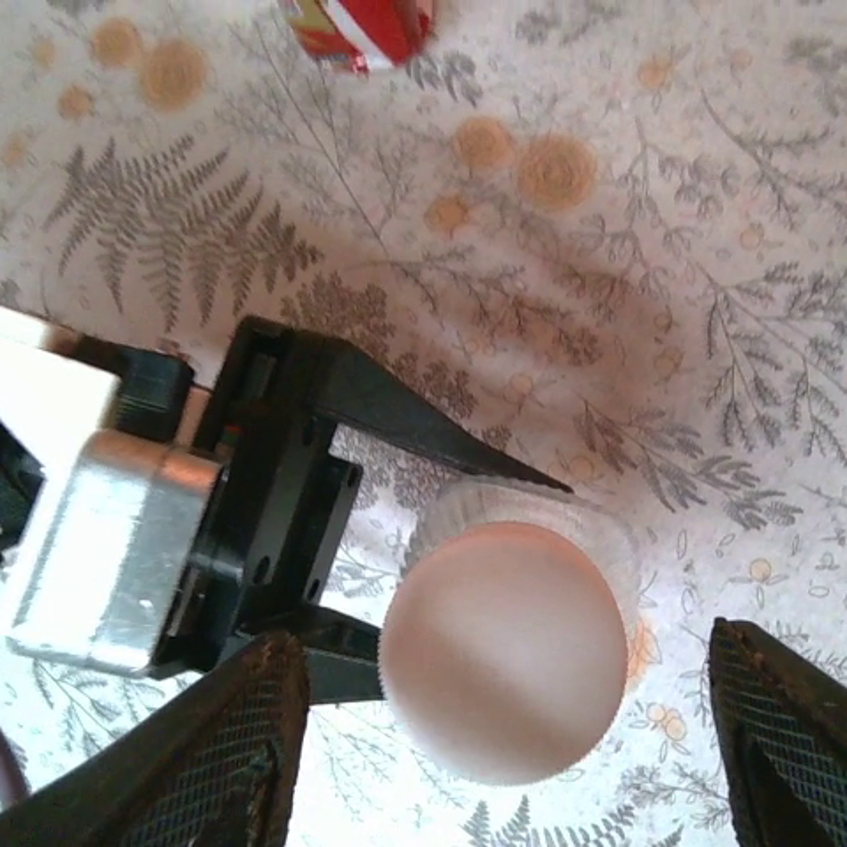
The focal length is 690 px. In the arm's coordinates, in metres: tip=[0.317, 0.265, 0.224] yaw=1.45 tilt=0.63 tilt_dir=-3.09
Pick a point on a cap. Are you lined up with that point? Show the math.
Cap: at (500, 662)
Spot straight below the gripper: (515, 647)
Error right in the picture ≈ -0.002 m
Error up in the picture ≈ -0.002 m
Picture right, in the arm's axes = (cos(yaw), sin(yaw)) = (cos(1.45), sin(1.45)) = (0.121, 0.993)
Picture up, in the arm's axes = (-sin(yaw), cos(yaw)) = (-0.993, 0.121)
Move = error right × picture right + error up × picture up = -0.002 × (0.121, 0.993) + (-0.002) × (-0.993, 0.121) = (0.002, -0.002) m
Target = tip + move = (0.317, 0.265) + (0.002, -0.002) = (0.319, 0.263) m
Length of the move = √(0.002² + (-0.002)²) = 0.003 m
Lined up (within 0.02 m)? 0.003 < 0.02, so yes
